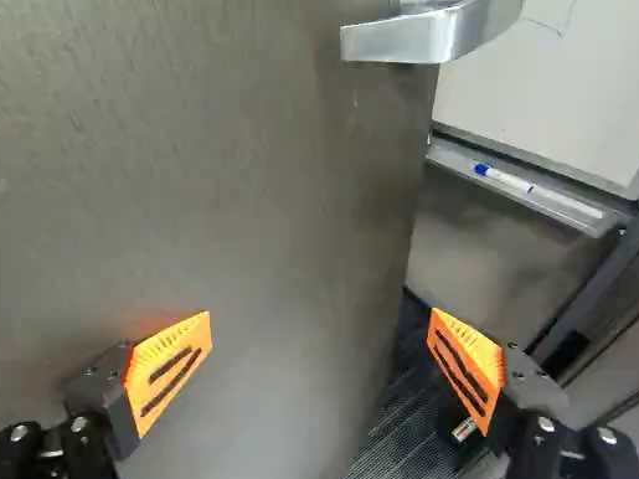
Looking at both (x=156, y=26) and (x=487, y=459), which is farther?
(x=487, y=459)

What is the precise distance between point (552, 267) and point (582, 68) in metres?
0.484

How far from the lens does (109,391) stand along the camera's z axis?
10.8 centimetres

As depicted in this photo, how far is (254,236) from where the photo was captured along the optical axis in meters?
0.184

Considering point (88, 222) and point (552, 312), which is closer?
point (88, 222)

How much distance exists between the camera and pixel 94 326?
0.126 m

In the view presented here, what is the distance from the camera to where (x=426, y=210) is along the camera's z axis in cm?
104.3

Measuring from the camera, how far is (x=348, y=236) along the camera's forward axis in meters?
0.284

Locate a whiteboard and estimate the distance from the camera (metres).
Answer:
(597, 52), 0.439 metres

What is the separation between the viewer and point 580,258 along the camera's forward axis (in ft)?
2.305

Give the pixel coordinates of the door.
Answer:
(212, 164)

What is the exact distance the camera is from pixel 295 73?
0.162 m

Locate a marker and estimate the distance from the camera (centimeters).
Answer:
[541, 192], 57.4 centimeters

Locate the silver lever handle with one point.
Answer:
[436, 30]

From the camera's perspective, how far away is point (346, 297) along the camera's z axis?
1.118 feet

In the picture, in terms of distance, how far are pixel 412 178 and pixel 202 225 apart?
0.284 metres

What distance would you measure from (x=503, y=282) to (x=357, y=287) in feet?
2.422

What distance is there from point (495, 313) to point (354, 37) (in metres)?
1.025

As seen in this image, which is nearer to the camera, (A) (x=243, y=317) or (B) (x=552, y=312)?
(A) (x=243, y=317)

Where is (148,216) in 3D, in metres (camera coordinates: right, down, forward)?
(-0.075, -0.010, 0.128)

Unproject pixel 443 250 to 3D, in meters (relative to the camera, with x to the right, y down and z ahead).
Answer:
(0.432, 0.038, 1.043)
